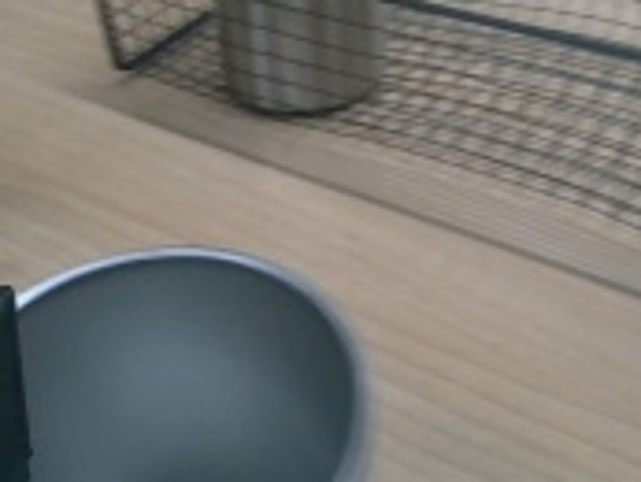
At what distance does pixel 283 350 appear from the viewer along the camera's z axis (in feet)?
0.62

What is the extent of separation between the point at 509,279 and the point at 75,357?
17.4 cm

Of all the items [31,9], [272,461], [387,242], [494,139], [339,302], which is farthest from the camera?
[31,9]

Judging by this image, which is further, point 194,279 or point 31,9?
point 31,9

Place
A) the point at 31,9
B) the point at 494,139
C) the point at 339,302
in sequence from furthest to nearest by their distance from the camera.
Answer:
the point at 31,9 → the point at 494,139 → the point at 339,302

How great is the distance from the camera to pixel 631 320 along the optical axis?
286mm

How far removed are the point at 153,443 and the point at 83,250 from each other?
147 millimetres

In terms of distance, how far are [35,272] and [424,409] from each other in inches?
6.81

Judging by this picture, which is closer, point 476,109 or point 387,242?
point 387,242

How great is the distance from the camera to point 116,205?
36.1 centimetres

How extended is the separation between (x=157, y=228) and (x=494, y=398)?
0.16 meters

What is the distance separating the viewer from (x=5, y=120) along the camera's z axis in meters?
0.43

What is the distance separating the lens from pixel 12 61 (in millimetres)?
481

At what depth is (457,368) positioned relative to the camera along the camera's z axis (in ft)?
0.90

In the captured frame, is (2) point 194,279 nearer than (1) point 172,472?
Yes

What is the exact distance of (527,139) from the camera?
37.2 centimetres

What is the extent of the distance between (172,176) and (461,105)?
0.14m

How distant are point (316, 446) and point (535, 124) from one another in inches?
9.05

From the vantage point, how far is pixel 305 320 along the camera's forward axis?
176 mm

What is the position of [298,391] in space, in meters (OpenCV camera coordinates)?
(-0.006, 0.036, 0.193)

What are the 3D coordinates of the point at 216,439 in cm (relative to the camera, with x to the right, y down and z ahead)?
(-2.8, 5.4, 21.6)

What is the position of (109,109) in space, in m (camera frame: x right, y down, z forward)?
(-0.113, -0.070, 0.425)

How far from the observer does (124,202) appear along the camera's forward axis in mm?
362
